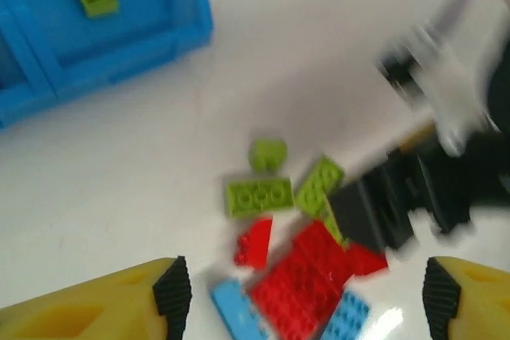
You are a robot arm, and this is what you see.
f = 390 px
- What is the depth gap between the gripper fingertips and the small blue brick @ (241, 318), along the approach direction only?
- 6.1in
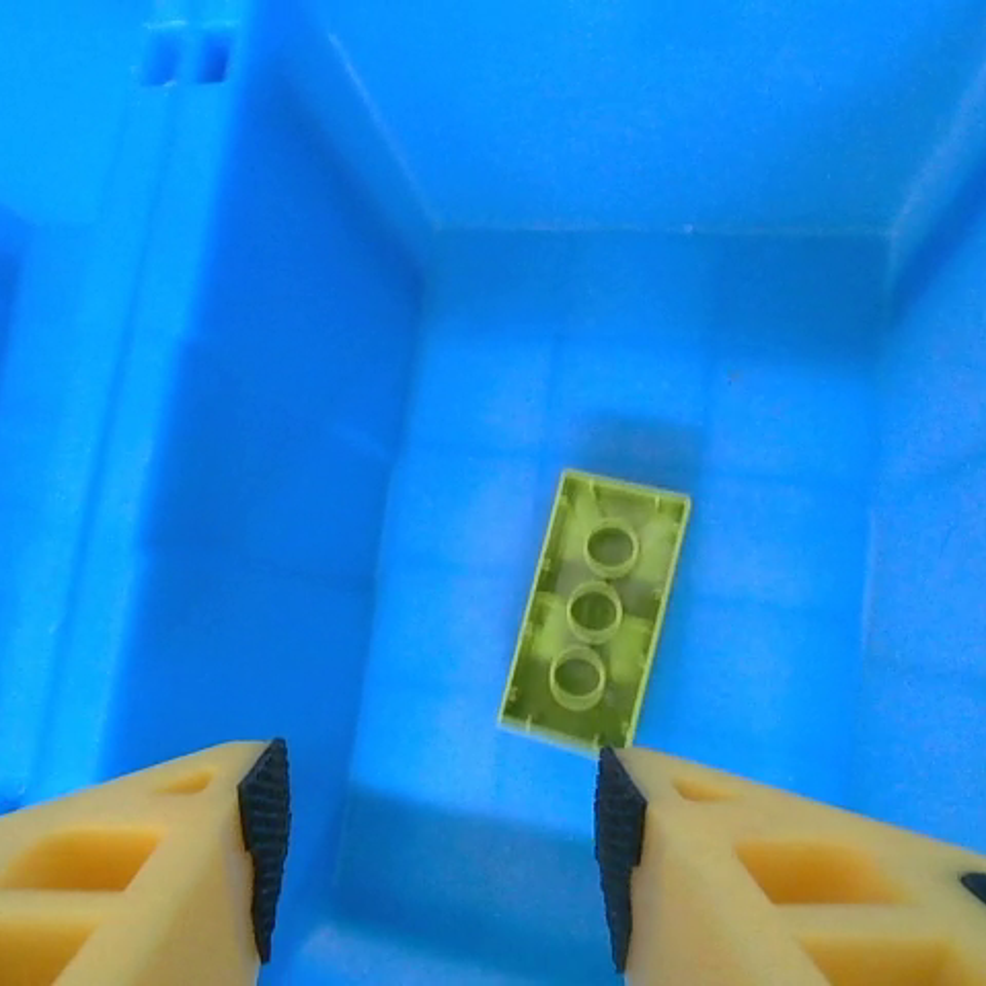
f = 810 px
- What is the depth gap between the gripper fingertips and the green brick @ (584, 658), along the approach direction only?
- 3.3in
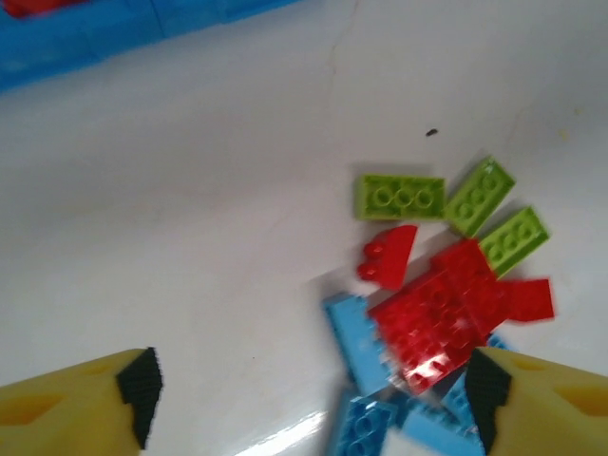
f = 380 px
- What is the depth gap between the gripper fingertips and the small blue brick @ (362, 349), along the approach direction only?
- 4.5in
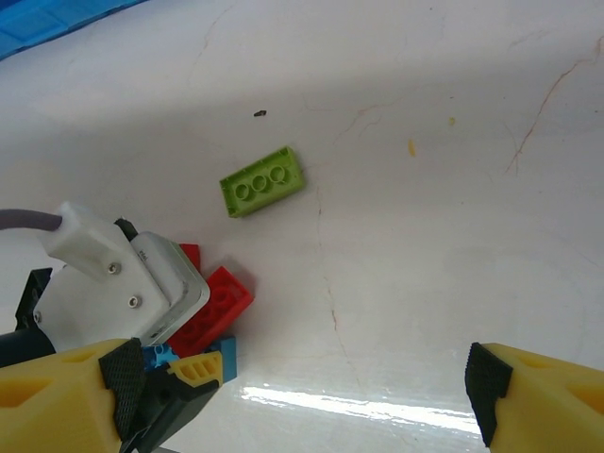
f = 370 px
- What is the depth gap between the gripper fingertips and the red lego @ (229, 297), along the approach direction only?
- 5.8in
